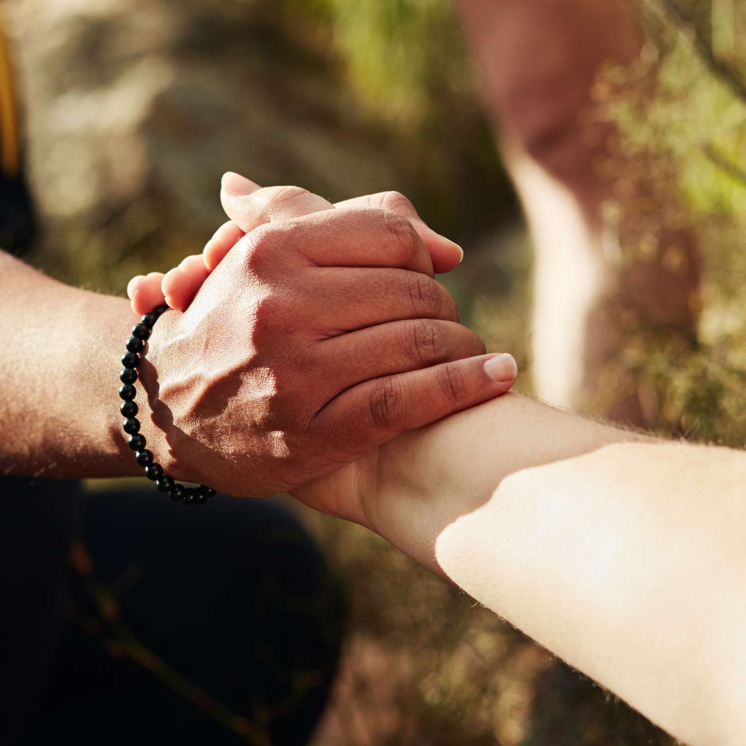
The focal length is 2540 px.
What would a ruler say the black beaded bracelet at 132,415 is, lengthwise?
roughly 0.06 m
